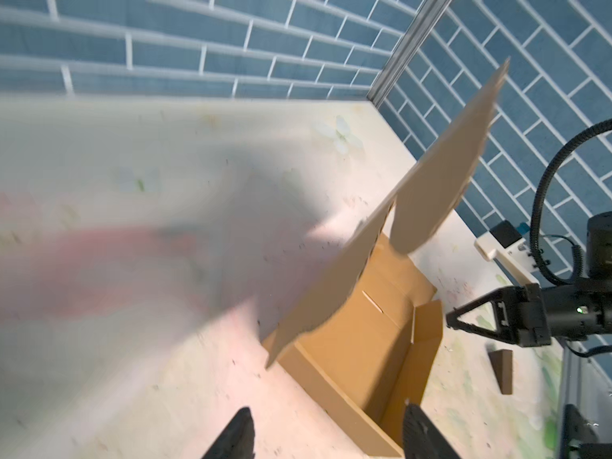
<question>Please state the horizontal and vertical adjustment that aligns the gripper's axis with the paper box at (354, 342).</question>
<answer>The gripper should go 1.2 inches right and 5.6 inches down.</answer>
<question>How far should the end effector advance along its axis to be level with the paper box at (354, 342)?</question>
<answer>Estimated 7.1 inches.</answer>
